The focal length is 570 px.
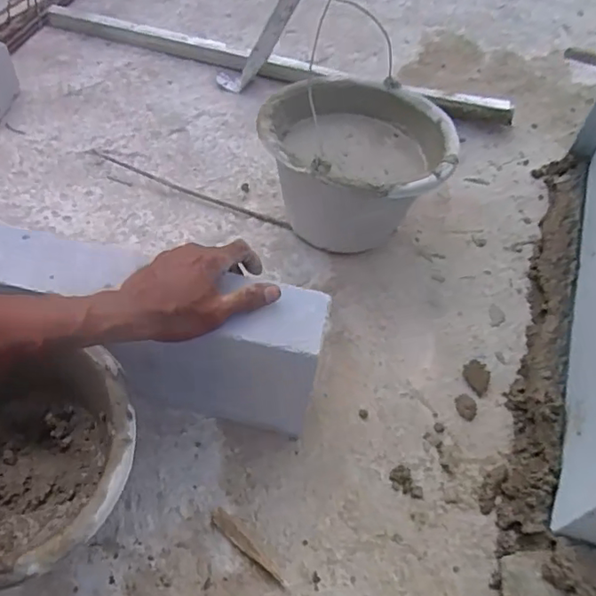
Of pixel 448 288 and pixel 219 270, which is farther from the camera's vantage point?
pixel 448 288

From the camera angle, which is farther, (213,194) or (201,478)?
(213,194)

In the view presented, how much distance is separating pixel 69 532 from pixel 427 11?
1176mm

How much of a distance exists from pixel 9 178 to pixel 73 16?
1.544ft

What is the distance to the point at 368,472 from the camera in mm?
668

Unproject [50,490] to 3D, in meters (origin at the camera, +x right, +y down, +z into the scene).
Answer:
(-0.253, 0.196, 0.551)

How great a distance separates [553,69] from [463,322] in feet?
2.00

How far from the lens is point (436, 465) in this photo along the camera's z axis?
26.77 inches

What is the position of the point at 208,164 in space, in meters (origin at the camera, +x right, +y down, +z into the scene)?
(-0.154, -0.224, 0.935)

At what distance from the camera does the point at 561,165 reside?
0.95 meters

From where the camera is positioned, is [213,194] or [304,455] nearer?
[304,455]

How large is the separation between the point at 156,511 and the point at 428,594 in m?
0.29

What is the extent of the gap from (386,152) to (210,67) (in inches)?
17.94

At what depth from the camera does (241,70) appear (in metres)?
1.07

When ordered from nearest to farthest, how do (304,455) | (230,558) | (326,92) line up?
1. (230,558)
2. (304,455)
3. (326,92)

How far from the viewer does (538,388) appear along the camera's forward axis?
2.334 feet

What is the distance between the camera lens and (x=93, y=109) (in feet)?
3.27

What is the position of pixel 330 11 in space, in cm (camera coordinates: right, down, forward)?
(5.4, -52.1, 104.1)

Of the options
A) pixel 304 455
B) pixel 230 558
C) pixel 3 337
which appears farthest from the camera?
pixel 304 455

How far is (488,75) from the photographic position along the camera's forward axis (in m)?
1.09

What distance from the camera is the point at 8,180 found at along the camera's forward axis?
0.88 metres

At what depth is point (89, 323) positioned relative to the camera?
44.4cm

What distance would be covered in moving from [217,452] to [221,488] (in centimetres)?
4.3
